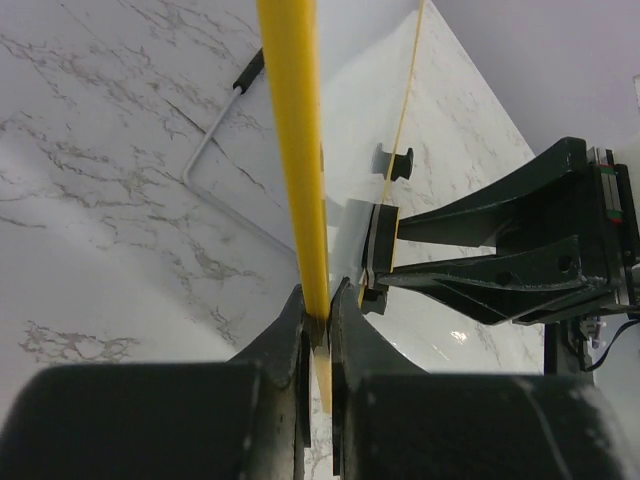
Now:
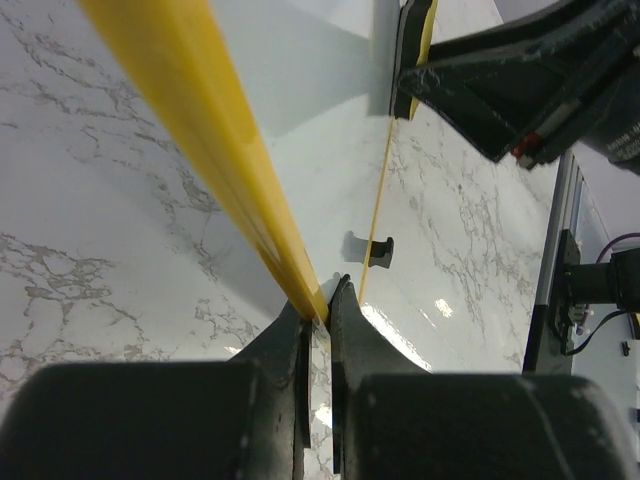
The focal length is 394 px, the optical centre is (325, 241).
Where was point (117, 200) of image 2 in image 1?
[137, 280]
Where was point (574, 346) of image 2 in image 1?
[592, 361]
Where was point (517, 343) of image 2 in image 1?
[534, 365]
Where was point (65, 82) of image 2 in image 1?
[84, 180]
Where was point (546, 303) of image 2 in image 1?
[556, 322]
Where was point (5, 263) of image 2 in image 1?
[41, 353]
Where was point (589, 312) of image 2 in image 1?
[601, 324]
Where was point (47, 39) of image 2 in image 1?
[67, 145]
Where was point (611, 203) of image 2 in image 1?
hidden
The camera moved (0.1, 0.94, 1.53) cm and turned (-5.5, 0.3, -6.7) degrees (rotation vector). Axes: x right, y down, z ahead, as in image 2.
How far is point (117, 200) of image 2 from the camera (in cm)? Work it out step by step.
Match in image 1: (137, 280)
Lens distortion: small
Corrected for the turn = (137, 280) rotated by (5.5, -0.3, 6.7) degrees = (134, 220)
Shift in y = 220 - 200 = 20 px
Pixels from centre = 220 - 241 = -21 px
Depth = (focal length · move down - pixels from centre · move ahead) / shift = (394 · 0.94 - (-21) · 1.53) / 20 = (370.36 - (-32.13)) / 20 = 402.49 / 20 = 20.1 cm
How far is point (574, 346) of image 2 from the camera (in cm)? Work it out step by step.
Match in image 1: (592, 361)
Lens distortion: small
Corrected for the turn = (592, 361) rotated by (5.5, -0.3, 6.7) degrees = (569, 349)
Shift in x = 569 - 574 = -5 px, too small to triangulate
Depth by eye ≈ 61.0 cm
